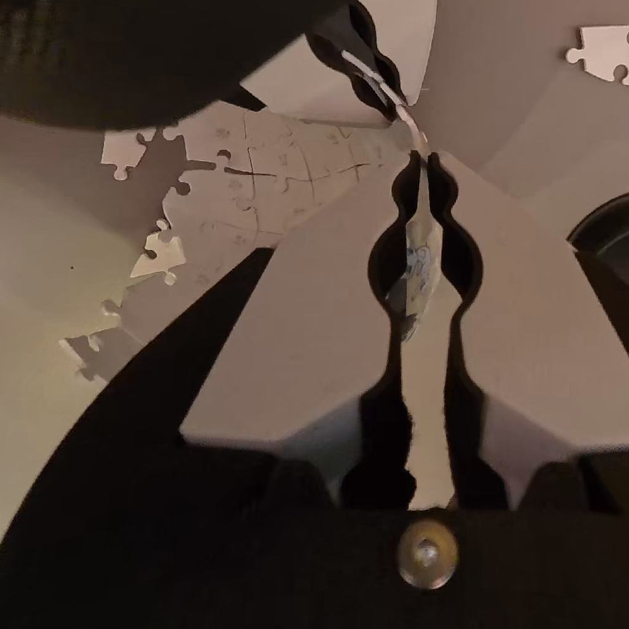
Looking at pixel (480, 96) and pixel (48, 349), the one further back is pixel (48, 349).
Given pixel (18, 257) and pixel (196, 424), the farther one from the lens is pixel (18, 257).
The distance from the camera to pixel (161, 257) is 28.3 centimetres.
The depth of pixel (481, 347) is 7.5 centimetres.
